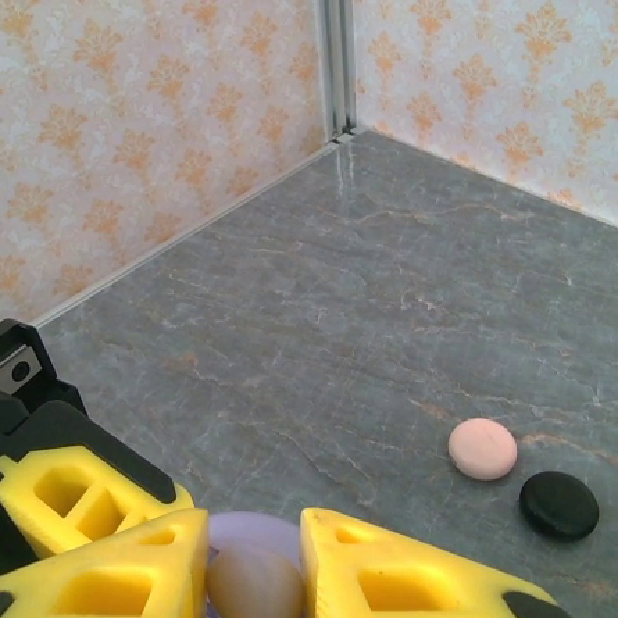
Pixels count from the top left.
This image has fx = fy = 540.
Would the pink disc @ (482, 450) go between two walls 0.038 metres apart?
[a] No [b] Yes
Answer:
[a] No
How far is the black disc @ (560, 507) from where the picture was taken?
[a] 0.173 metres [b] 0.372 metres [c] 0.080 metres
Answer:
[b] 0.372 metres
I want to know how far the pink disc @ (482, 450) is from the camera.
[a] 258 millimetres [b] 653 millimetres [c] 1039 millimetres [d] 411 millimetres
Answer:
[d] 411 millimetres
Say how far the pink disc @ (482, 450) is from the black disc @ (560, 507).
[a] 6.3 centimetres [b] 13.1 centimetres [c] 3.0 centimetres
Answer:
[a] 6.3 centimetres
